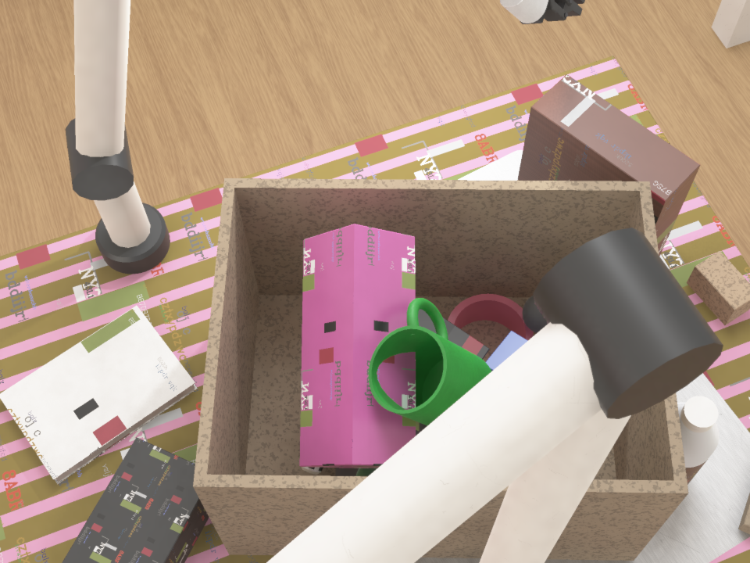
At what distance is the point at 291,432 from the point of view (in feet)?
3.666

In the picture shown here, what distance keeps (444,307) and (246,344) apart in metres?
0.230

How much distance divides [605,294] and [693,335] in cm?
3.6

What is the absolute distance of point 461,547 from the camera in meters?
1.021

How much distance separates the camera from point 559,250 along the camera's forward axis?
1.097m

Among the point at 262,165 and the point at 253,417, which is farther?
the point at 262,165

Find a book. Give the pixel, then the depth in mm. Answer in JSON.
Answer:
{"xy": [97, 393], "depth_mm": 1127}

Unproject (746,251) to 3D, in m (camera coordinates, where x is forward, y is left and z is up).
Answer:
(1.942, -0.675, 0.055)

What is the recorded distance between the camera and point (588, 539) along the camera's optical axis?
0.988m

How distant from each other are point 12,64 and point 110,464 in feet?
4.331

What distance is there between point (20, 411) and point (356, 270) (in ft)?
1.431

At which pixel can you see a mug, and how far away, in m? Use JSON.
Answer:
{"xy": [428, 365], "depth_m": 0.969}

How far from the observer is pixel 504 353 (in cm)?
104.0

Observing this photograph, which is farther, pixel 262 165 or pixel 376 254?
pixel 262 165

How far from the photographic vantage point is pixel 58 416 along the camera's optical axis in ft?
3.659

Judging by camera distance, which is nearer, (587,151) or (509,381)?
(509,381)

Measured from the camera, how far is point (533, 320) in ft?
3.574

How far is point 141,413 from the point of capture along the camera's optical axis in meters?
1.116

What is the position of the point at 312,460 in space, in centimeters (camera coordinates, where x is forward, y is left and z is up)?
(92.1, 5.4, -15.4)
